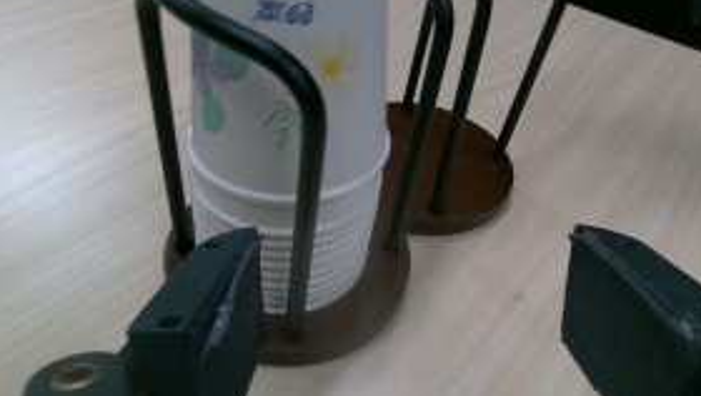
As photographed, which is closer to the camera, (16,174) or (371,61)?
(371,61)

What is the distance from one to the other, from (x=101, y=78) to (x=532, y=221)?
275mm

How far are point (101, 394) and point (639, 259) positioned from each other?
0.262ft

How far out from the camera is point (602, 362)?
87mm

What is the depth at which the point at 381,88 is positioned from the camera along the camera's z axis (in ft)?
0.58

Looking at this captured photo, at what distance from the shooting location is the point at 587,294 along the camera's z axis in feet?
0.30

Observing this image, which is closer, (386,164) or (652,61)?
(386,164)

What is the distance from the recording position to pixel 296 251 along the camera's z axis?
0.17 m

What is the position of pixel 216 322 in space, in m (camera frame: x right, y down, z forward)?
(-0.019, 0.017, 0.075)

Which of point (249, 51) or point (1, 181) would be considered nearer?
point (249, 51)

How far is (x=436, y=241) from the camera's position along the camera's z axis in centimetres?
27.1

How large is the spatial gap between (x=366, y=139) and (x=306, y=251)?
4.2 centimetres

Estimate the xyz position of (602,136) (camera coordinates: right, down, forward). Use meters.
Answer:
(0.170, -0.041, 0.364)

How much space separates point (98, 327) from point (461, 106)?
17.3 centimetres

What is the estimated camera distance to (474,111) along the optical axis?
0.37 metres

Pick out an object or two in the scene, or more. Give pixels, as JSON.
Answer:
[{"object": "cups", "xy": [289, 119]}]

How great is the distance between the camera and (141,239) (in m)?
0.25

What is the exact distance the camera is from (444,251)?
26.6 cm
